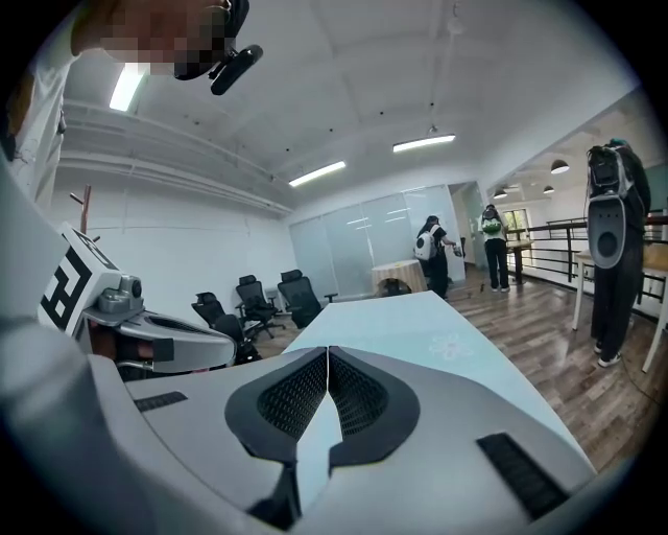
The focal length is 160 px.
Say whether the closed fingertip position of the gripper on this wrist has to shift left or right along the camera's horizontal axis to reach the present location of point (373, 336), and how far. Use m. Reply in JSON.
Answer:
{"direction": "right", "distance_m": 0.179}

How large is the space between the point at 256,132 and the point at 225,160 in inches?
30.09

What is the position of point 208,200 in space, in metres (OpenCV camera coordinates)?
(-2.359, -1.294, 2.423)

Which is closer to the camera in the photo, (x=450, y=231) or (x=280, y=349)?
(x=280, y=349)

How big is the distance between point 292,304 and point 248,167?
2992 millimetres

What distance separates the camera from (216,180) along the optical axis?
7.978ft

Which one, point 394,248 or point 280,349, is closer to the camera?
point 280,349

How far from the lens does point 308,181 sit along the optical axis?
4.031 m

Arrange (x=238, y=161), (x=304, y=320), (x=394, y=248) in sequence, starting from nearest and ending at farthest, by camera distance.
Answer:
(x=304, y=320) → (x=238, y=161) → (x=394, y=248)

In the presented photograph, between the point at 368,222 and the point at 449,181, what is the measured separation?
2279 millimetres

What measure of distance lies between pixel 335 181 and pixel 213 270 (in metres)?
3.473

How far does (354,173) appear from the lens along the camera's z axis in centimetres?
367.5

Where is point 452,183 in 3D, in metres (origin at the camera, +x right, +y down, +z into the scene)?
(2.913, -2.046, 3.009)

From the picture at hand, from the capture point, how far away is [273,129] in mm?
2253

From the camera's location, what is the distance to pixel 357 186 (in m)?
3.703

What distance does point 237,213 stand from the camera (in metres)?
3.024

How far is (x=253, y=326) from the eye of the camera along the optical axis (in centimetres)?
282.5

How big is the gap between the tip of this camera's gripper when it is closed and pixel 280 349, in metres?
2.307

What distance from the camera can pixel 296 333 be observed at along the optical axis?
8.034ft

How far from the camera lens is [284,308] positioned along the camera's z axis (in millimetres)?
3581

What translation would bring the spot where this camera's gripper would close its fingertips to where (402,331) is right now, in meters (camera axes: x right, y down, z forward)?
(0.298, 0.211, 0.489)

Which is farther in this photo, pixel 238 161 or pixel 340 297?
pixel 340 297

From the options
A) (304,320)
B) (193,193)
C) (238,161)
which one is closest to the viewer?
(304,320)

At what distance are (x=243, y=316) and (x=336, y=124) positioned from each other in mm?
3909

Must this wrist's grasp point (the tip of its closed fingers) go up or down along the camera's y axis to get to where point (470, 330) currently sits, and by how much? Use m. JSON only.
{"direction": "down", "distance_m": 0.175}

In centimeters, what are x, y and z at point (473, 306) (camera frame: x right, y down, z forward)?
(210.6, 57.8, 185.8)

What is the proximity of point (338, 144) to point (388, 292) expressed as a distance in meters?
3.398
